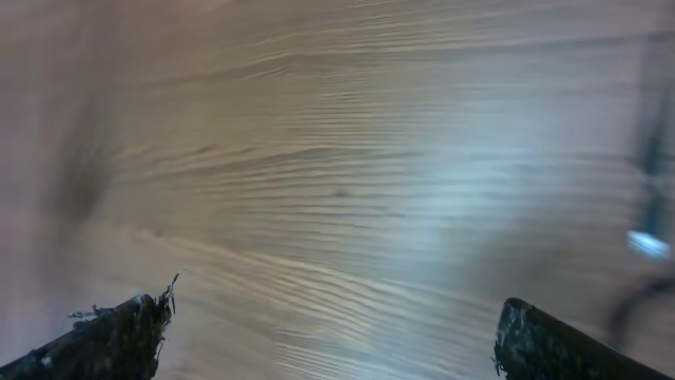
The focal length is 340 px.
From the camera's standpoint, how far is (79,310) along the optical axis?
55.6 centimetres

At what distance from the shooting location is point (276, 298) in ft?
1.226

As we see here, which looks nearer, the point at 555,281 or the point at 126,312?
the point at 126,312

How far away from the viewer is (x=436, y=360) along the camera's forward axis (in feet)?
0.964

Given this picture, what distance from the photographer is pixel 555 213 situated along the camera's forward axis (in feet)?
0.843

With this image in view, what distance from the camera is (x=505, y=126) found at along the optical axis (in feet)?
0.900

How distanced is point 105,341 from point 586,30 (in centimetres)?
33.1

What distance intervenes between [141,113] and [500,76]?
0.468 m

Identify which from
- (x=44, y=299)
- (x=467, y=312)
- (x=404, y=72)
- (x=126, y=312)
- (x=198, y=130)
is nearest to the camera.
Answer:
(x=126, y=312)

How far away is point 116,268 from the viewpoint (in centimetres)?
51.1

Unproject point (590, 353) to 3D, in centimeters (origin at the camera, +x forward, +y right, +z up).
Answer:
(6.4, 4.8, -3.1)

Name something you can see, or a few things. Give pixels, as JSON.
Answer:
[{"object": "blurred dark cable", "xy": [652, 226]}]

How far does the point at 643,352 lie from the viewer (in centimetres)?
23.1

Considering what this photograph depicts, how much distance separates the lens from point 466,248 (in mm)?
285

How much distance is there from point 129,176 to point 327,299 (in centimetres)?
36.0

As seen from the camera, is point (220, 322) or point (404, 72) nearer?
point (404, 72)

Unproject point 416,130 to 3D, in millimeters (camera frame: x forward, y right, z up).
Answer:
(308, 73, 52)

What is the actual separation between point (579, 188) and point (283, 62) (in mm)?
304
